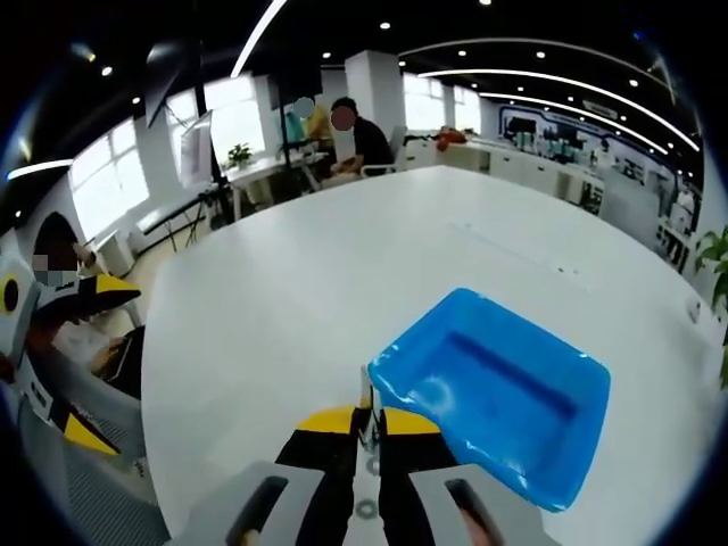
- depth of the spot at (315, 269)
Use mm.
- 348 millimeters
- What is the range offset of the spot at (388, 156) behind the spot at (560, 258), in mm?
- 1422 millimeters
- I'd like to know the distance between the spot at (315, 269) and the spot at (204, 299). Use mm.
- 189 millimeters
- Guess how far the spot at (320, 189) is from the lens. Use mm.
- 1854 millimeters
